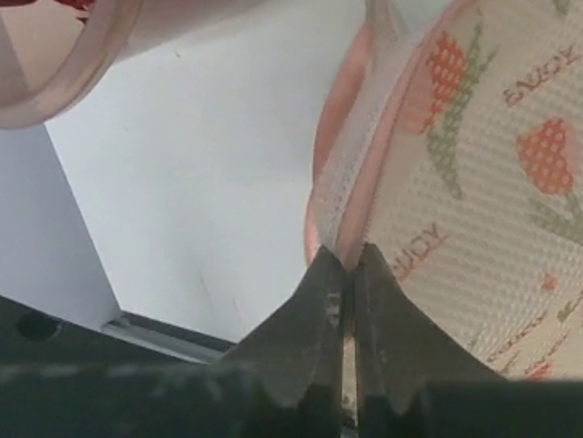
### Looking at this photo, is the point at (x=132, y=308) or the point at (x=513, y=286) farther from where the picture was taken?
point at (x=132, y=308)

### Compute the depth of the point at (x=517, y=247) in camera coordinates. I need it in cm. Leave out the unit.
15.8

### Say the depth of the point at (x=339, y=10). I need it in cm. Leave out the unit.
35.2

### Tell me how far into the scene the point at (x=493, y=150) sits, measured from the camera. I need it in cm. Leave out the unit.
14.9

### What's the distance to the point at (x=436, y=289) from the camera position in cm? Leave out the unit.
15.1

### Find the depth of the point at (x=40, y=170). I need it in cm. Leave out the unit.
79.2

